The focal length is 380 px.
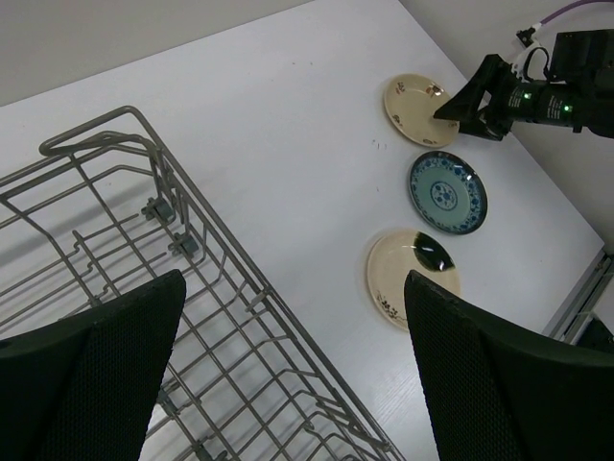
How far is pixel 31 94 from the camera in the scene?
0.466m

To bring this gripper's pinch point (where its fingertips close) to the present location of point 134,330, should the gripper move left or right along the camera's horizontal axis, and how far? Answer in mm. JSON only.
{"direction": "left", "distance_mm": 42}

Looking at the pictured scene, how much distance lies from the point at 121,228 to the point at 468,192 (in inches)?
21.23

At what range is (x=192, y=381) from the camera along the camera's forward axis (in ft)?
1.379

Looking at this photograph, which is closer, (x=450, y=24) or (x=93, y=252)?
(x=93, y=252)

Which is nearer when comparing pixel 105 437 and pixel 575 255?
pixel 105 437

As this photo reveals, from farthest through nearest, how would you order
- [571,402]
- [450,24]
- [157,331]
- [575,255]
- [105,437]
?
[450,24]
[575,255]
[157,331]
[105,437]
[571,402]

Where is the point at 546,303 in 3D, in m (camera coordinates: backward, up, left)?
(-0.620, -0.116, -0.398)

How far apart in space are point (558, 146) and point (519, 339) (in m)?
0.777

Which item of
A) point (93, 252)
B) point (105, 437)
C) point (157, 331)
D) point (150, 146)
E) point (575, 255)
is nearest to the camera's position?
point (105, 437)

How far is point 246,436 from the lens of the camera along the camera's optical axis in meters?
0.420

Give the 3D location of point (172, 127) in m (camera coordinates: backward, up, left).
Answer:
(-0.517, 0.147, 0.186)

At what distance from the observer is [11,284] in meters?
0.398

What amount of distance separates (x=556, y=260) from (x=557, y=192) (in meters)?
0.148

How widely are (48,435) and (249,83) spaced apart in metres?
0.581

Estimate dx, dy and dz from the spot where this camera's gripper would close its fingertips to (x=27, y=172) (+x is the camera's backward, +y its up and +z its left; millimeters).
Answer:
(-150, 66, 219)

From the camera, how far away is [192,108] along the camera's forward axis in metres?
0.537

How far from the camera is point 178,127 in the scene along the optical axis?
0.520 meters

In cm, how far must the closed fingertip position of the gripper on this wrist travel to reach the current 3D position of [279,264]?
35.3

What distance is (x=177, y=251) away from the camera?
46.1cm

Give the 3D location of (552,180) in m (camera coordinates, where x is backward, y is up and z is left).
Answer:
(-0.733, 0.106, -0.482)

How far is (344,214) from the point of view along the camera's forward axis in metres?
0.557

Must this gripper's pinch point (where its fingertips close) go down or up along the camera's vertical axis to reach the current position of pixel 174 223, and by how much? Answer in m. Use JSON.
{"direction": "up", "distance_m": 0.030}

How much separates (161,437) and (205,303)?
0.147 metres

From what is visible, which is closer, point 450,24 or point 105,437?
point 105,437

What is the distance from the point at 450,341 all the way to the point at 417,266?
19.01 inches

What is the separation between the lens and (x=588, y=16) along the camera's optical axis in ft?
1.918
